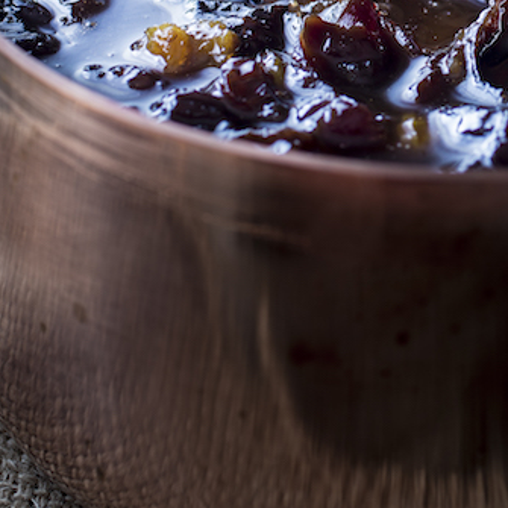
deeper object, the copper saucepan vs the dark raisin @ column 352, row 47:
the dark raisin
